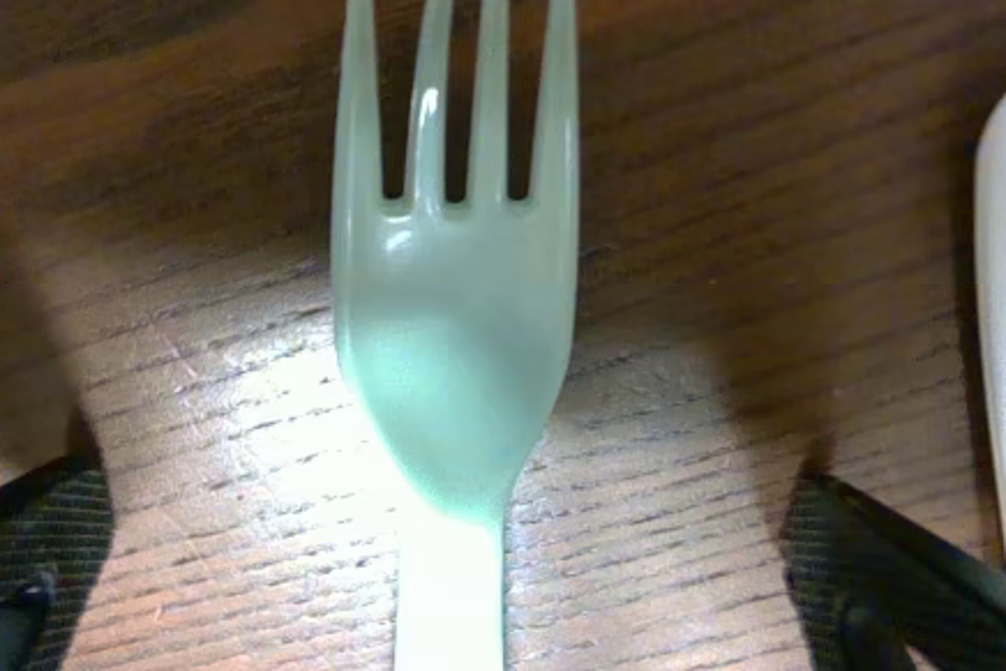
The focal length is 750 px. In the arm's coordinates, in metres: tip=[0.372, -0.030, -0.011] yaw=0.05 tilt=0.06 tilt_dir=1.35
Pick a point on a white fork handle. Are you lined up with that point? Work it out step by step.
White fork handle: pixel (451, 568)
Going straight down, the gripper lands at: (439, 526)
Error right in the image ≈ 0.002 m
Error up in the image ≈ -0.008 m
Image right, in the arm's axes = (cos(yaw), sin(yaw)) = (cos(0.05), sin(0.05)) = (0.999, 0.050)
Image up, in the arm's axes = (-sin(yaw), cos(yaw)) = (-0.050, 0.999)
Move = error right * image right + error up * image up = 0.002 * (0.999, 0.050) + (-0.008) * (-0.050, 0.999) = (0.002, -0.008) m
New position = tip + move = (0.372, -0.030) + (0.002, -0.008) = (0.374, -0.038) m
Length of the move = sqrt(0.002^2 + (-0.008)^2) = 0.008 m
Lined up (within 0.02 m)? 0.008 < 0.02, so yes
